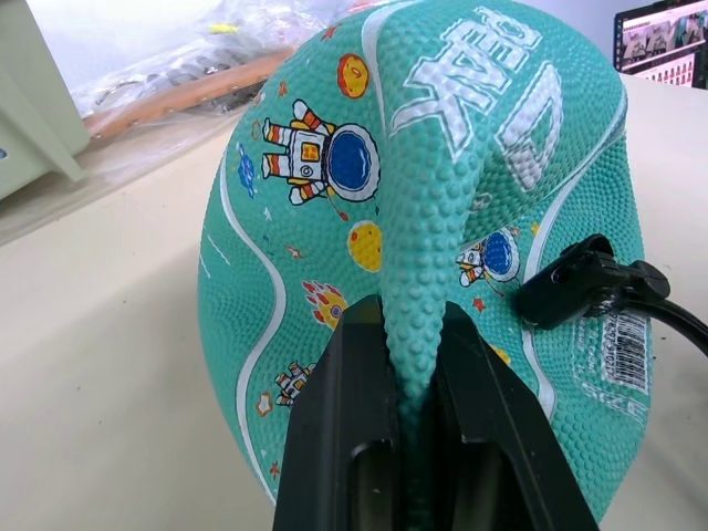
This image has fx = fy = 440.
camera-to-point at (x=202, y=149) distance: 0.371 meters
depth to the point at (x=406, y=397): 0.066 meters
farther one between the point at (x=534, y=248) and the point at (x=277, y=337): The point at (x=534, y=248)
the point at (x=299, y=105) camera depth: 0.106 meters
nearer item, the point at (x=291, y=313) vs the point at (x=63, y=121): The point at (x=291, y=313)
